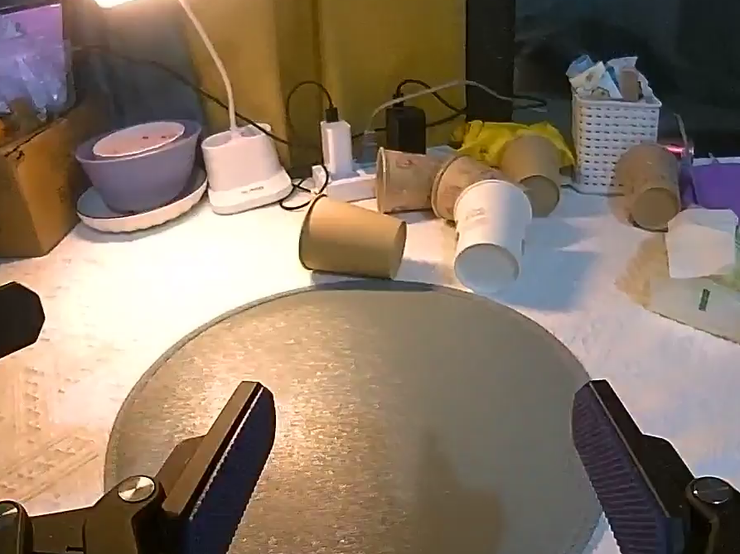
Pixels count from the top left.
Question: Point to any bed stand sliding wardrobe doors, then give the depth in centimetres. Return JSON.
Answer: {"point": null, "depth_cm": null}

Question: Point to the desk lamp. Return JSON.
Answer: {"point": [240, 174]}

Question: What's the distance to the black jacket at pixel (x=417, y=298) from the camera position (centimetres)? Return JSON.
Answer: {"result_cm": null}

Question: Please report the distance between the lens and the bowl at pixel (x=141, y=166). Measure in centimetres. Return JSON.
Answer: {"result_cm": 49.1}

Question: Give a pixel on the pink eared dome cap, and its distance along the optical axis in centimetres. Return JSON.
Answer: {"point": null, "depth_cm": null}

